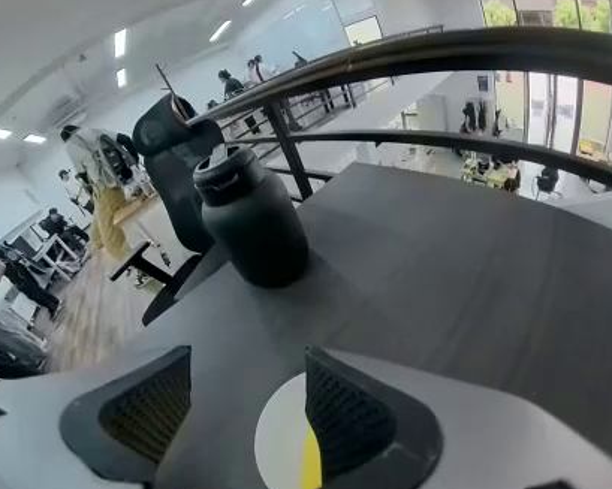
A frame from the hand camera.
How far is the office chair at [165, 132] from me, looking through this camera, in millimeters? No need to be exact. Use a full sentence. The distance from the camera to the office chair at [165, 132] is 674 millimeters.
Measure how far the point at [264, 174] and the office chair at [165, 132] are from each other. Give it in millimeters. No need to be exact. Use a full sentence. The 3D distance between the point at [264, 174] and the office chair at [165, 132] comes to 626 millimeters.
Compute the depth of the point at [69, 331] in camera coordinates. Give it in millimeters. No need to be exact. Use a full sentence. The camera is separated from the point at [69, 331] by 1844 millimeters.
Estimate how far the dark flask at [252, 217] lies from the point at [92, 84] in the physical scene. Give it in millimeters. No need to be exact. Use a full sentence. distance from the point at [92, 84] to the dark flask at [252, 217] is roughly 6145 millimeters
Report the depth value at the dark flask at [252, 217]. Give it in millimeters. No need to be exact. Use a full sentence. In this image, the depth of the dark flask at [252, 217] is roughly 327 millimeters.
